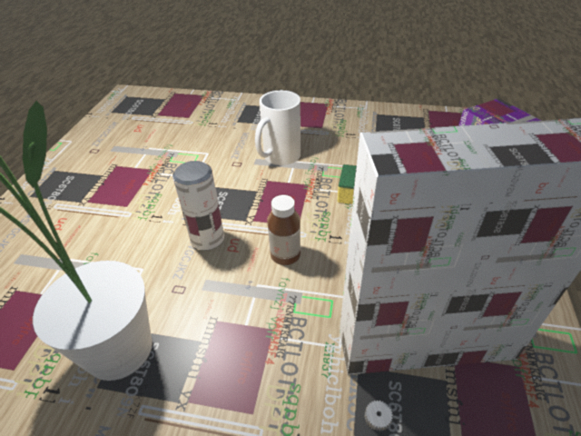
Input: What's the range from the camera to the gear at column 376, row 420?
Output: The depth is 17.4 in.
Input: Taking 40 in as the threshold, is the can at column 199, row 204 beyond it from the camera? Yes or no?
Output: No
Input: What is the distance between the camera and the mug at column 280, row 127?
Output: Depth: 28.8 in.
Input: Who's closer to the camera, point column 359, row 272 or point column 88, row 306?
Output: Point column 359, row 272 sits closer.
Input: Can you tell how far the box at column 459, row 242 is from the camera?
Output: Close to 13.5 in.
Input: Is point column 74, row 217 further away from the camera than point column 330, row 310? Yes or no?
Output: Yes
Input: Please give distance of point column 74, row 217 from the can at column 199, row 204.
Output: It's about 10.6 in.
